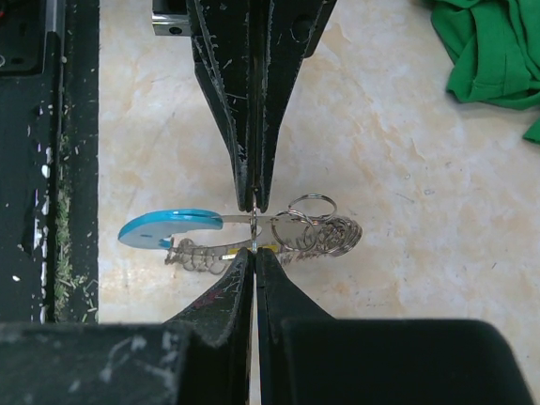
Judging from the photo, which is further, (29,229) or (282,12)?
(29,229)

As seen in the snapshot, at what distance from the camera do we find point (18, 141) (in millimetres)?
329

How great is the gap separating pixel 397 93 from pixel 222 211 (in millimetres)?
220

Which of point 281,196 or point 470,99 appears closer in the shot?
point 281,196

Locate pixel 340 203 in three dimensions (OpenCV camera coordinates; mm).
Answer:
(66, 1, 347)

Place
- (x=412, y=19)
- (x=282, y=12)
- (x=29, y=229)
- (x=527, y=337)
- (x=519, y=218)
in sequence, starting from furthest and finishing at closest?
(x=412, y=19)
(x=519, y=218)
(x=527, y=337)
(x=29, y=229)
(x=282, y=12)

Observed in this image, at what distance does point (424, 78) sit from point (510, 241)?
0.615 feet

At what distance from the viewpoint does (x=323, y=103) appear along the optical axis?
1.221 ft

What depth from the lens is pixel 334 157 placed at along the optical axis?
14.11 inches

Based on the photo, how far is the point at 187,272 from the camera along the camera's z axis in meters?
0.32

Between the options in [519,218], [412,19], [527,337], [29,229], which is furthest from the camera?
[412,19]

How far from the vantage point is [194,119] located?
355 millimetres

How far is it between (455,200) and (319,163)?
0.14m

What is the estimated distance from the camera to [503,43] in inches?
13.87

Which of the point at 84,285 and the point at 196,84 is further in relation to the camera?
the point at 196,84

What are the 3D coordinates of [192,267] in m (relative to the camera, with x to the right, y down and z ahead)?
(-0.067, 0.056, 0.315)

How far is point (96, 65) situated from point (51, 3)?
78 mm

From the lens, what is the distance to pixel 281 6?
4.67 inches

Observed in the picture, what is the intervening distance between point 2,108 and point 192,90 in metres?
0.17

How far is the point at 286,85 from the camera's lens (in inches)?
5.41

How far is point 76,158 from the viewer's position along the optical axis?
0.35m

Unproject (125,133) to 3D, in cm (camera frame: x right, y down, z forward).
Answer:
(-13.6, -6.4, 34.5)

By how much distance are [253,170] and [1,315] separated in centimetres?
27.0
